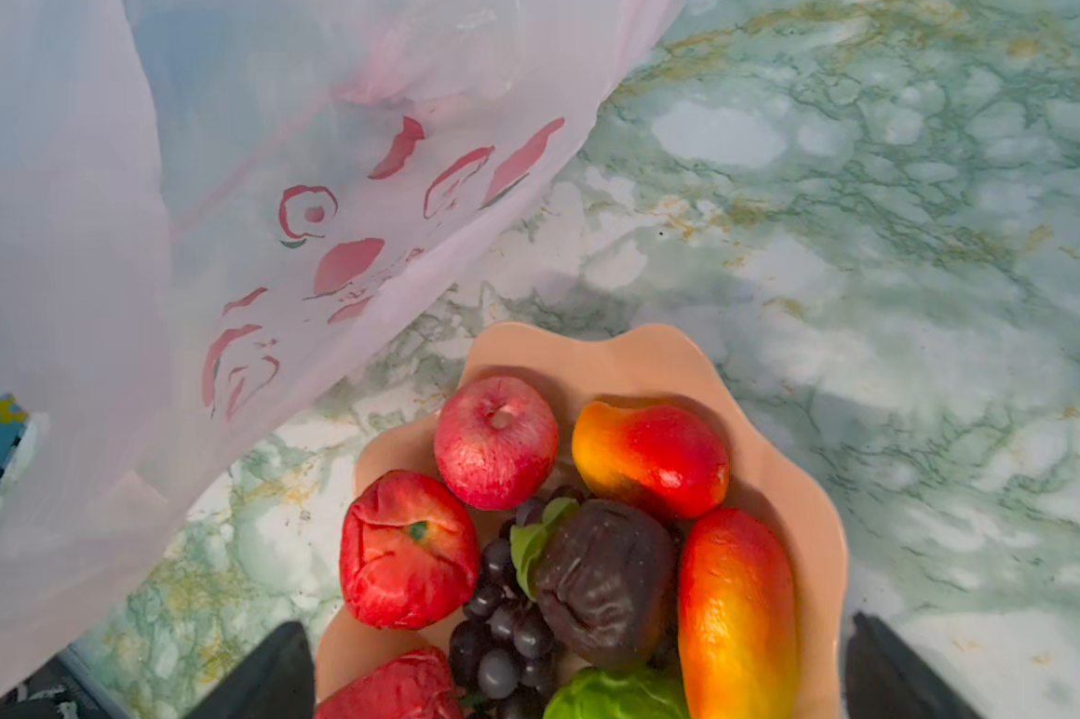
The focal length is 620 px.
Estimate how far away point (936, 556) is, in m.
0.275
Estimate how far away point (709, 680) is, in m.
0.224
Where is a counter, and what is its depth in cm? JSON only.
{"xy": [1035, 238], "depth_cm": 29.8}
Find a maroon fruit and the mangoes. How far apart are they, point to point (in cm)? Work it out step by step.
Maroon fruit: at (604, 579), depth ≈ 23.3 cm
Mangoes: at (735, 624), depth ≈ 22.6 cm
Difference in the image plane ≈ 4.8 cm
Depth difference = 23.3 − 22.6 = 0.7 cm
Distance = √(difference in the image plane² + depth difference²) = √(4.8² + 0.7²) = 4.9 cm
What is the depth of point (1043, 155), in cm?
30.8
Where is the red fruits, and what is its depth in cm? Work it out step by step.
Location: (406, 552)
Edges: (342, 544), (477, 556)
Size in pixels = √((477 − 342)² + (556 − 544)²) = 136 px
Real size ≈ 6.0 cm
Depth = focal length × real size / size in pixels = 620 × 6.0 / 136 = 27.4 cm
